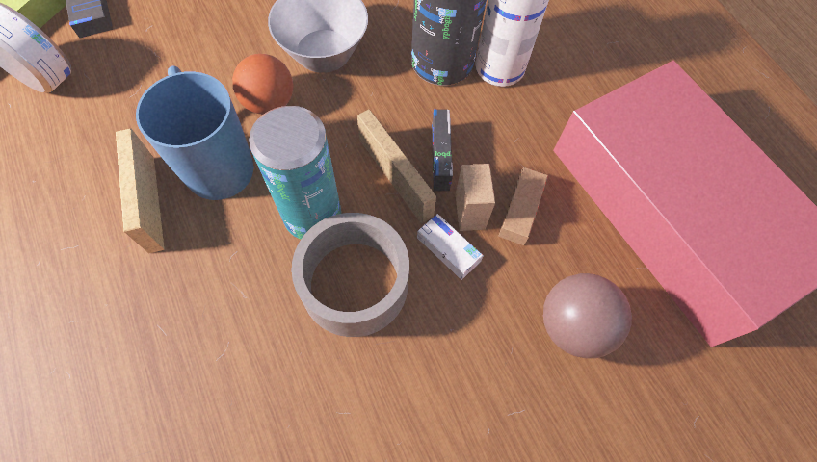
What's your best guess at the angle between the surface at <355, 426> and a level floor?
About 0 degrees.
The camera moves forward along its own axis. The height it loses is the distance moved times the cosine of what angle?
About 24 degrees.
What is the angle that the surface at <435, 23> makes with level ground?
About 90 degrees.
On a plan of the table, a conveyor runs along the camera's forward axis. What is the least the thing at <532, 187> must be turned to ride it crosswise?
About 69 degrees.
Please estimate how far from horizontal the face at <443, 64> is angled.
About 90 degrees.
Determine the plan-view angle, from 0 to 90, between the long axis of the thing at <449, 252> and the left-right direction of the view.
About 46 degrees.
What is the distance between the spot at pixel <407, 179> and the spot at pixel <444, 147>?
About 0.054 metres.
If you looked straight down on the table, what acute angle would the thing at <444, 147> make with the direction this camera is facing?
About 4 degrees.
